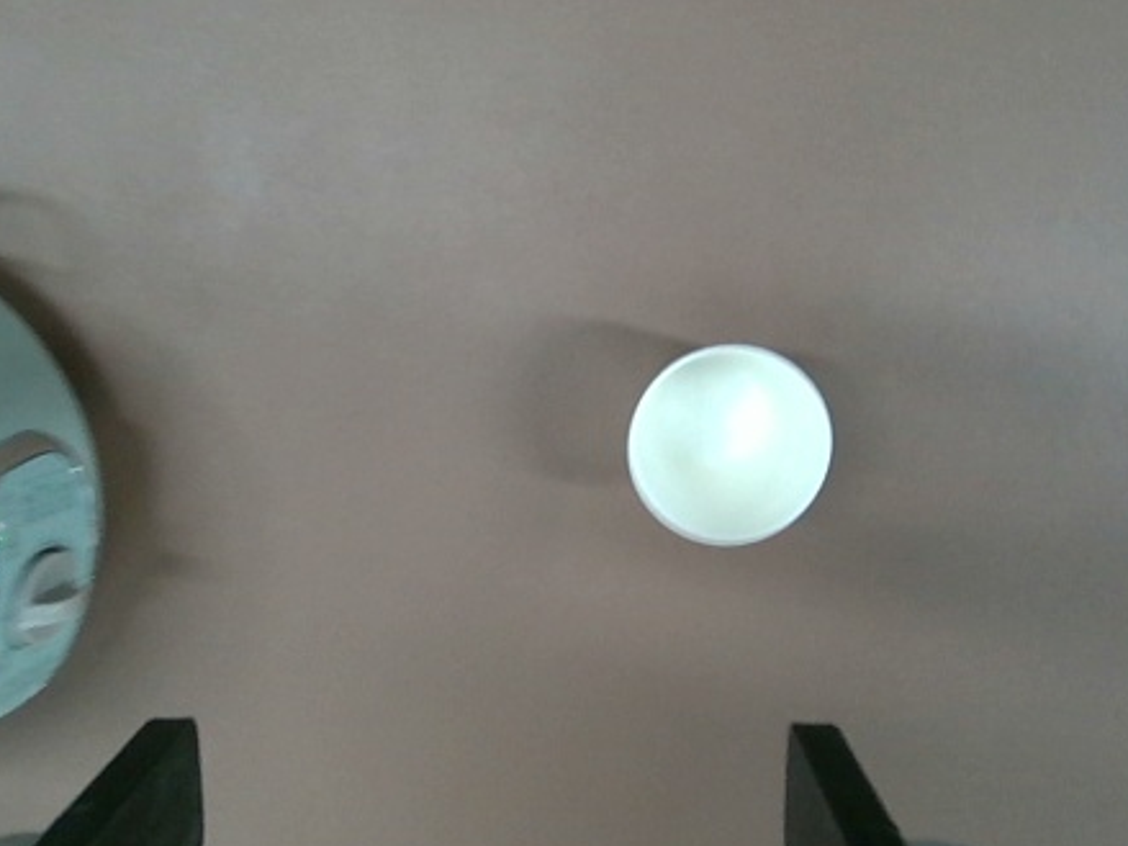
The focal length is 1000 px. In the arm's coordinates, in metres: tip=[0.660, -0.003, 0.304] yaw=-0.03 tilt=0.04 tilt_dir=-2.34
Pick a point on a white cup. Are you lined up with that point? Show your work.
White cup: at (733, 428)
Where the gripper would land: (552, 454)
Gap right in the picture ≈ 0.076 m
Gap up in the picture ≈ 0.019 m
Picture right, in the arm's axes = (cos(yaw), sin(yaw)) = (cos(-0.03), sin(-0.03)) = (1.000, -0.030)
Picture up, in the arm's axes = (-sin(yaw), cos(yaw)) = (0.030, 1.000)
Move = gap right × picture right + gap up × picture up = 0.076 × (1.000, -0.030) + 0.019 × (0.030, 1.000) = (0.077, 0.017) m
Goal = tip + move = (0.660, -0.003) + (0.077, 0.017) = (0.737, 0.014) m
Distance to move = √(0.077² + 0.017²) = 0.079 m
Lined up (within 0.02 m)? 0.079 ≥ 0.02, so no
